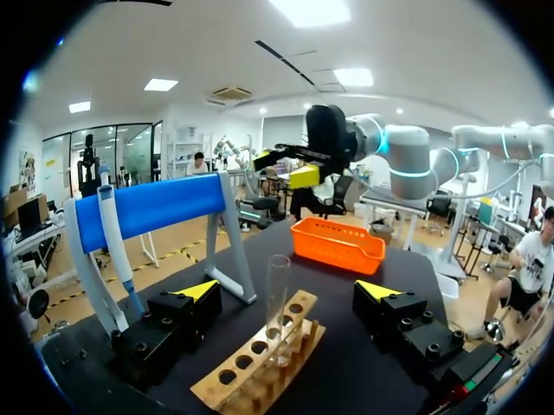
> Which is closer: the rack at (249, 372), the tray at (338, 248)?
The rack.
> Which one is farther, camera-wise: point (421, 117) or the test tube at (279, 298)?
Point (421, 117).
> How far is the test tube at (279, 298) located from the rack at (249, 372)?
0.10 m.
> depth of point (183, 126)
3.83 m.
> Depth difference? point (180, 96) vs. point (398, 181).
2.74 m.
> what depth is point (164, 136) at
3.67 m.
> Given 0.26 m, is point (366, 249) nearer the camera than that? Write 1 for yes and 0 for no.
0
